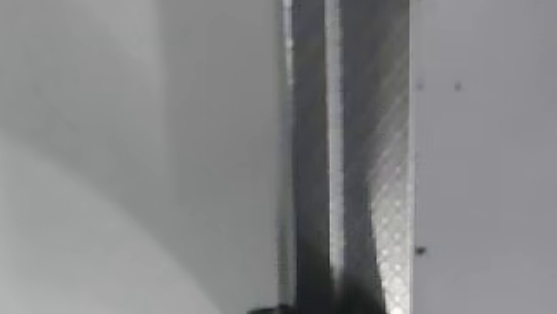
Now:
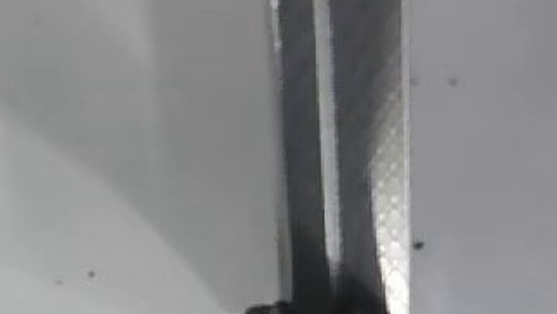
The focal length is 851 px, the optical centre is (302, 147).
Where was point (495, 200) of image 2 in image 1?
[496, 286]
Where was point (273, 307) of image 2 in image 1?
on the gripper
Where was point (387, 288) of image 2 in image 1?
moved
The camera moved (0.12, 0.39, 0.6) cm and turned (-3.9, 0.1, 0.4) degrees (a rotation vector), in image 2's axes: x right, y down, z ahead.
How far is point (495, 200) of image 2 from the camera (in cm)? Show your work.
Match in image 1: (496, 286)
Lens distortion: small
Corrected for the turn = (496, 286) rotated by (3.9, -0.1, -0.4) degrees = (494, 226)
Shift in y = 226 - 200 = 26 px
Pixels from centre = 226 - 147 = 79 px
Depth = (focal length · move down - pixels from centre · move ahead) / shift = (851 · 0.39 - 79 · 0.6) / 26 = (331.89 - 47.4) / 26 = 284.49 / 26 = 10.9 cm
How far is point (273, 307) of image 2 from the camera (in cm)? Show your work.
Match in image 1: it moves with the camera, so can't triangulate
Depth ≈ 11.8 cm
